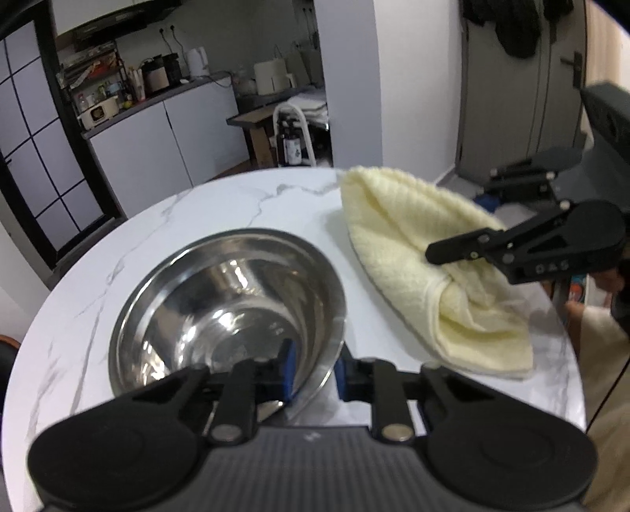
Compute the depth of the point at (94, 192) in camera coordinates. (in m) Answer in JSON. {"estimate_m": 1.63}
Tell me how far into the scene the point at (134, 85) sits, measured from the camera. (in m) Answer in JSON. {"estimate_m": 1.31}
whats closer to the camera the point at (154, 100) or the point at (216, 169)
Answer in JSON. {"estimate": "point at (154, 100)"}
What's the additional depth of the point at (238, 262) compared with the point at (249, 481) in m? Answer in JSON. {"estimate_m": 0.16}
